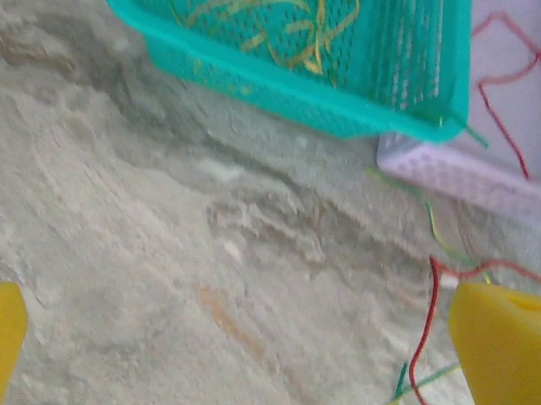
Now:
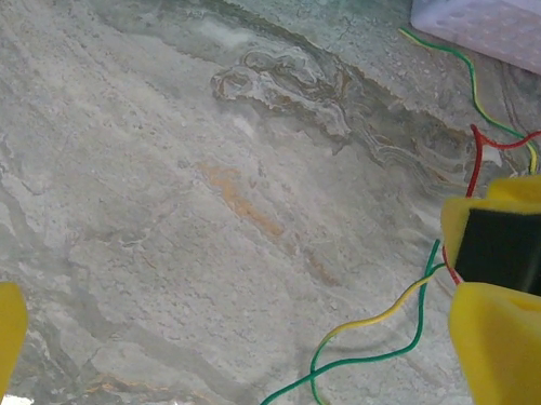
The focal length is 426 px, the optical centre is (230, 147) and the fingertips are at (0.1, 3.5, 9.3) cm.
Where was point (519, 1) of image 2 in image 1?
[457, 160]
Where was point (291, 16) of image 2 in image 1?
[276, 157]
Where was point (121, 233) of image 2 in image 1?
[119, 348]
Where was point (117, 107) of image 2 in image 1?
[125, 231]
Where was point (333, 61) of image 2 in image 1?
[311, 195]
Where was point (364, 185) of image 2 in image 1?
[338, 307]
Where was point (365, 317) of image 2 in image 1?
out of view
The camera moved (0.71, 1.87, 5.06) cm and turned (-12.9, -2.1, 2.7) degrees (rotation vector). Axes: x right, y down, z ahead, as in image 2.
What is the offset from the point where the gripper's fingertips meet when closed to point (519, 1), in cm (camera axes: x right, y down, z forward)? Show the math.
Match in image 1: (457, 160)
Lens distortion: small
Without the rotation = (457, 160) rotated by (12.9, 2.1, -2.7) degrees = (481, 51)
Shift in y = 51 - 1 = 50 px
Pixels from centre = 51 - 147 = -96 px
Depth = (focal length * move down - pixels from centre * move ahead) / shift = (426 * 1.87 - (-96) * 5.06) / 50 = (796.62 - (-485.76)) / 50 = 1282.38 / 50 = 25.6 cm
Right of the camera ≈ 17.7 cm
Down from the camera ≈ -8.9 cm
Offset = (right, down, depth) - fingertips = (17.7, -8.9, 25.6) - (0.1, 3.5, 9.3) = (17.6, -12.4, 16.3) cm
Between the fingers? no
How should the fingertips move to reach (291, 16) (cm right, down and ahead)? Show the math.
Match in image 1: (276, 157)
Lens distortion: small
Without the rotation = (276, 157) rotated by (12.9, 2.1, -2.7) degrees = (291, 57)
Shift in y = 57 - 16 = 41 px
Pixels from centre = 57 - 147 = -90 px
Depth = (focal length * move down - pixels from centre * move ahead) / shift = (426 * 1.87 - (-90) * 5.06) / 41 = (796.62 - (-455.4)) / 41 = 1252.02 / 41 = 30.5 cm
Right of the camera = (x - centre x) * depth / focal length = (291 - 230) * 30.5 / 426 = 4.4 cm
Down from the camera = (y - centre y) * depth / focal length = (16 - 147) * 30.5 / 426 = -9.4 cm
Offset = (right, down, depth) - fingertips = (4.4, -9.4, 30.5) - (0.1, 3.5, 9.3) = (4.3, -12.9, 21.2) cm
Between the fingers? no
